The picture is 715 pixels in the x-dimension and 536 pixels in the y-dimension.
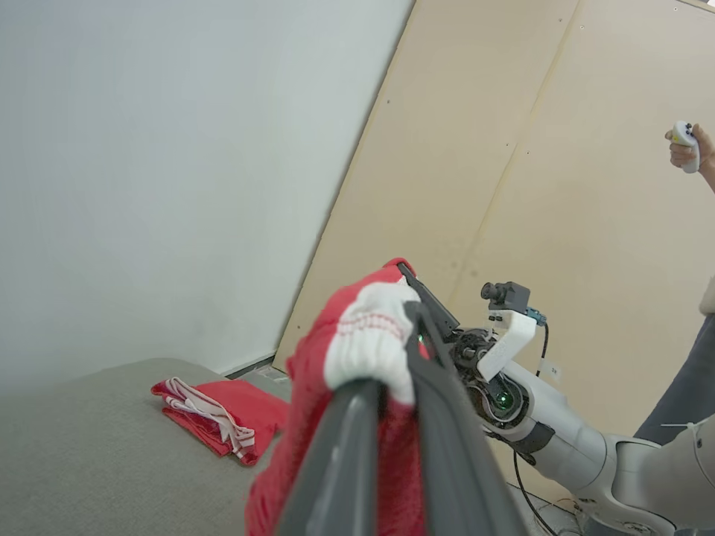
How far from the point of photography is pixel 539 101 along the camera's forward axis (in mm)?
1069

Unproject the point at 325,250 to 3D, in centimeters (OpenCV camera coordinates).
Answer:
(-12.7, -7.2, 147.9)

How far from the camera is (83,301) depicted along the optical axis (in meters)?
0.711

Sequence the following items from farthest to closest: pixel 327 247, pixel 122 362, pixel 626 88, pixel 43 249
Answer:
1. pixel 327 247
2. pixel 626 88
3. pixel 122 362
4. pixel 43 249

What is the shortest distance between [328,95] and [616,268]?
989mm

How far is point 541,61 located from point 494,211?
0.489 metres

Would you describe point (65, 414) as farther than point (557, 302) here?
No

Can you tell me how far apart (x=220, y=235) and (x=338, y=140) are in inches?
20.99

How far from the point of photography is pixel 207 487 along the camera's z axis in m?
0.465

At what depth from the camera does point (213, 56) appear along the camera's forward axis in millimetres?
714

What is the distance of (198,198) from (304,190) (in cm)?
42.5

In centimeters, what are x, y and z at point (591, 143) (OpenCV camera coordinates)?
(70.1, -37.6, 103.0)

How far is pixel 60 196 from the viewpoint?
0.595 m

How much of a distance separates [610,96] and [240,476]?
1320 millimetres

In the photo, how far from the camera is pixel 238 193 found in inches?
37.64

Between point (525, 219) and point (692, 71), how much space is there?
2.145 ft

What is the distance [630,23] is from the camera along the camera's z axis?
1003 millimetres

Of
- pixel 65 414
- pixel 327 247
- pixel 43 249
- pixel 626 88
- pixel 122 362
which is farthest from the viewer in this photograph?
pixel 327 247

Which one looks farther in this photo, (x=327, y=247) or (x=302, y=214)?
(x=327, y=247)

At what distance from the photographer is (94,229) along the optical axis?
2.198 ft

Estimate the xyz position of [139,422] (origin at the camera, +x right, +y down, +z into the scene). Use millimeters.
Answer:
(-301, 214, 527)

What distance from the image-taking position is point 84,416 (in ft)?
1.638

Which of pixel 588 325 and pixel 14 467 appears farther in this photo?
pixel 588 325
